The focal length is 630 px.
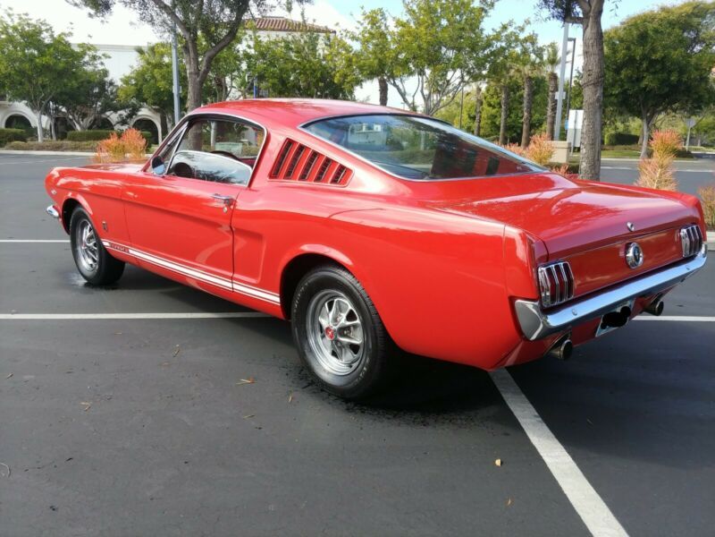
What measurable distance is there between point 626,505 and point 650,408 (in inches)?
41.0

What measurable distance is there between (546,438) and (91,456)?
83.9 inches

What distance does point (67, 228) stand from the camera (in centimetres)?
597

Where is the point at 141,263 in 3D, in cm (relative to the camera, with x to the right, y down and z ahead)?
(-166, -4, 486)

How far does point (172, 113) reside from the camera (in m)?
52.9

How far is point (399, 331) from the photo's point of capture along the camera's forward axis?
3.04m

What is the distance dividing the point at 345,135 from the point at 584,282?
63.2 inches

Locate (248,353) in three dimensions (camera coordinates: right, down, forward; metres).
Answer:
(-0.73, 0.56, 4.21)

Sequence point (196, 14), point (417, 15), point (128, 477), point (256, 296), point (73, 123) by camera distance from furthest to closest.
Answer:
point (73, 123)
point (417, 15)
point (196, 14)
point (256, 296)
point (128, 477)

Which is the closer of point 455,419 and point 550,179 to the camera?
point 455,419

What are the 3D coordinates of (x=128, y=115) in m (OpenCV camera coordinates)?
(-20.18, -13.41, 55.53)

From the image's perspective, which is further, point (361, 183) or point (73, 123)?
point (73, 123)

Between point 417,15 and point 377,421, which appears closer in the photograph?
point 377,421

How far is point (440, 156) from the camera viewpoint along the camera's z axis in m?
3.77

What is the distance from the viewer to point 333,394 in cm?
353

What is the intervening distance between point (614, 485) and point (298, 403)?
64.2 inches

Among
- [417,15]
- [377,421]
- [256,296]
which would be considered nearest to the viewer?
[377,421]

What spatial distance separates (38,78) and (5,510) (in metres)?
45.9

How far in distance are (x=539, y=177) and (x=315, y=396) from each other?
1901 millimetres

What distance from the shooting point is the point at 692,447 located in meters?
2.98

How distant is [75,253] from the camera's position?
590 cm

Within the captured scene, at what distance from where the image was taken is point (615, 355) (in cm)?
421

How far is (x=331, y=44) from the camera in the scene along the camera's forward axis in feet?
104
